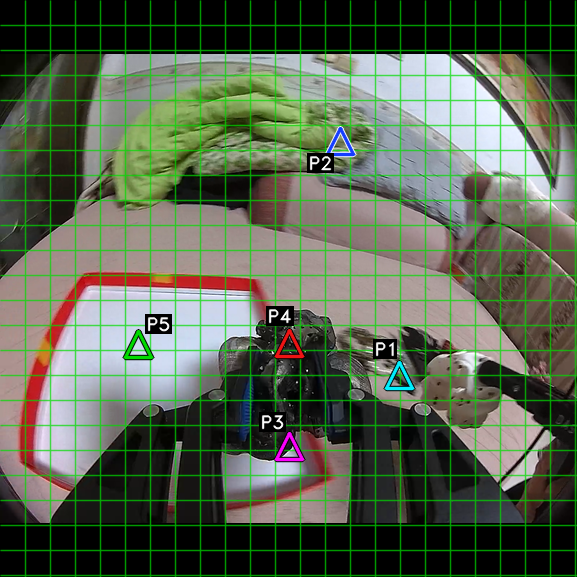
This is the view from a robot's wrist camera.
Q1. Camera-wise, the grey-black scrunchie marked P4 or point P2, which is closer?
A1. The grey-black scrunchie marked P4.

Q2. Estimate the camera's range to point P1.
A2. 26.4 centimeters.

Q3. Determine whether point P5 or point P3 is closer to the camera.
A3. Point P3.

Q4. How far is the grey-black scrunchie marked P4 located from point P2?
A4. 65.0 centimeters.

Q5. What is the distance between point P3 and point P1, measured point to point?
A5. 23.7 centimeters.

